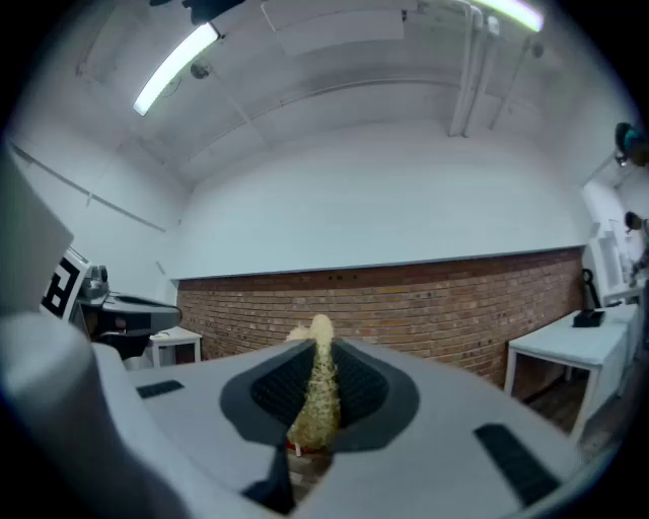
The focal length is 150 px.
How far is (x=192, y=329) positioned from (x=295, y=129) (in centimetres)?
271.8

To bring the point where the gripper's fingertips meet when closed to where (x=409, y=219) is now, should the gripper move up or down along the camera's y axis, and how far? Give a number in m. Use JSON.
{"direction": "up", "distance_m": 0.358}

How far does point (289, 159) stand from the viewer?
1.488 metres

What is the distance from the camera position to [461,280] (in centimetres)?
91.5

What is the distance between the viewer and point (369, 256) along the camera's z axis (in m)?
1.010

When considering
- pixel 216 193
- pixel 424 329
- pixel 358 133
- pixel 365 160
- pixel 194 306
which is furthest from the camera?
pixel 216 193

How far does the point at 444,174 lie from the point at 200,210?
2886 millimetres

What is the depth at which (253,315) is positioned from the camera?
126.4 cm

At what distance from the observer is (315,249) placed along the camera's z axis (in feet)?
3.683

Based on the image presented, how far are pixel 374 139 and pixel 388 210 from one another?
2.947 feet

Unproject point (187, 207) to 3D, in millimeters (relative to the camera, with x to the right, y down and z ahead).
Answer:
(-2281, -897, 1929)

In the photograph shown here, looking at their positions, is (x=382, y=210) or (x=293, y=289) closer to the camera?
(x=382, y=210)

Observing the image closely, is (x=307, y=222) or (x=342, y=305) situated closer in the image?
(x=342, y=305)

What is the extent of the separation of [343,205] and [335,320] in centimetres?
89.0

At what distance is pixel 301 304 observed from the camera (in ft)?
3.877

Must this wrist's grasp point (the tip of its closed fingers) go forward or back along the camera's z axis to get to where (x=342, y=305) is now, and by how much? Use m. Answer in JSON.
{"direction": "forward", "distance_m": 0.995}

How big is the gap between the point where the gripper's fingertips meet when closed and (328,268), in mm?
959

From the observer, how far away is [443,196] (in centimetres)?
97.4

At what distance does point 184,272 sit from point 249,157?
5.725ft

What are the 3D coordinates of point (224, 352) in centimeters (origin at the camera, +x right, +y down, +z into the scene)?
(-101.2, 90.7, 123.6)

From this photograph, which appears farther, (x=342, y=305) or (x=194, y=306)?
(x=194, y=306)

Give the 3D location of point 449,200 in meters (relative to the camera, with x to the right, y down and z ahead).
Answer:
(0.964, -0.480, 0.954)

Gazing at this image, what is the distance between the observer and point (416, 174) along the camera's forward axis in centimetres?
107.5

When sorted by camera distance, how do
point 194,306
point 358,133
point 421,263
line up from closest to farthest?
point 421,263 < point 358,133 < point 194,306

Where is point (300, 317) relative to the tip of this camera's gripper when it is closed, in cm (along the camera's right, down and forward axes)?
(-19.1, 38.8, 104.8)

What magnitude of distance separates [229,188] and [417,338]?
2.490 meters

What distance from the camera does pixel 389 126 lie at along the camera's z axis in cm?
129.2
